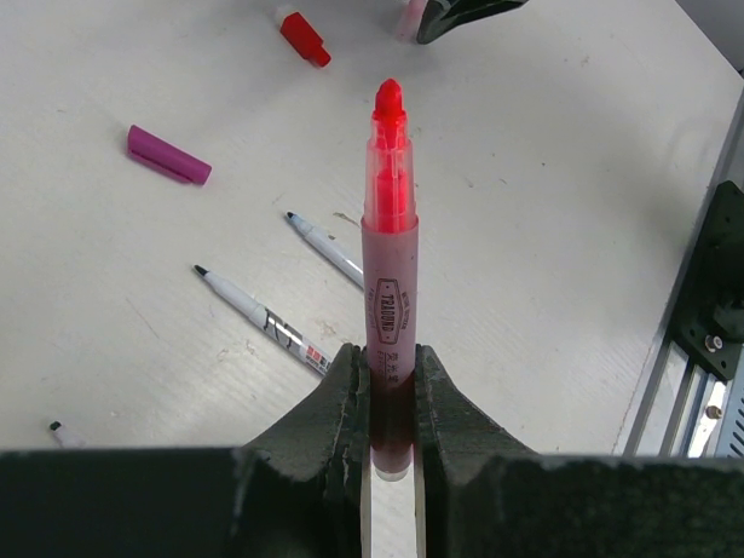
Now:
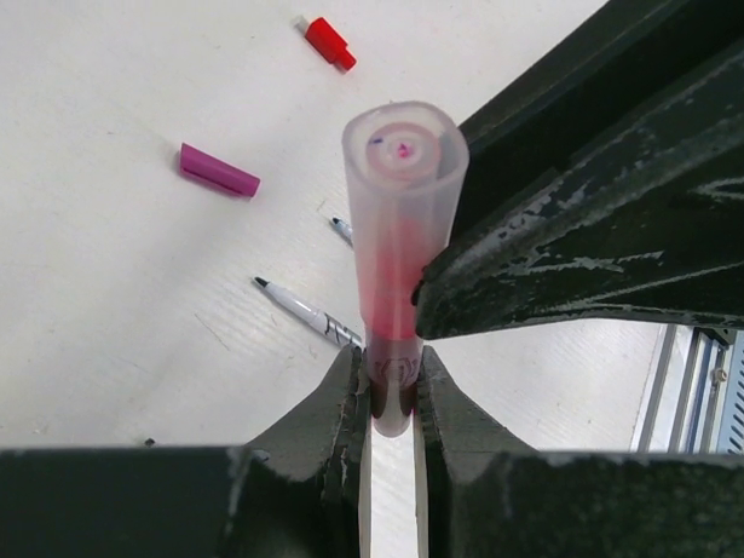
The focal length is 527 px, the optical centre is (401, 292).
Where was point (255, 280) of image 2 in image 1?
[195, 268]
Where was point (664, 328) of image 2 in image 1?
[654, 356]
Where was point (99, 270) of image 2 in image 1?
[29, 245]
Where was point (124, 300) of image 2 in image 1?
[50, 277]
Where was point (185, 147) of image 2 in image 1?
[135, 129]
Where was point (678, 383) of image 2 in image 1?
[664, 416]
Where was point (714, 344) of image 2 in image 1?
[710, 378]
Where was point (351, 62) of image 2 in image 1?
[326, 59]
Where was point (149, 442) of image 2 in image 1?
[57, 426]
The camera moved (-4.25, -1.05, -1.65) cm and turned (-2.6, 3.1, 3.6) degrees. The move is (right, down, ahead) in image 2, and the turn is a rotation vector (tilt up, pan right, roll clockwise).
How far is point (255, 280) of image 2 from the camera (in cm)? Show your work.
In image 1: (195, 268)
Lens distortion: small
With the camera's turn undone = (195, 268) rotated by (2.6, -3.1, -3.6) degrees = (159, 257)
Shift in x = 159 − 255 = -96 px
Pixels from centre = 159 − 401 = -242 px
Depth = (focal length × move right − pixels from centre × move ahead) ÷ shift = (527 × (-4.25) − (-242) × (-1.65)) ÷ (-96) = (-2239.75 − 399.3) ÷ (-96) = -2639.05 ÷ (-96) = 27.5 cm
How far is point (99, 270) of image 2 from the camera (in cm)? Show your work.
In image 1: (29, 245)
Lens distortion: small
With the camera's turn undone = (29, 245) rotated by (2.6, -3.1, -3.6) degrees = (-20, 244)
Shift in x = -20 − 99 = -119 px
Pixels from centre = -20 − 401 = -421 px
Depth = (focal length × move right − pixels from centre × move ahead) ÷ shift = (527 × (-4.25) − (-421) × (-1.65)) ÷ (-119) = (-2239.75 − 694.65) ÷ (-119) = -2934.4 ÷ (-119) = 24.7 cm
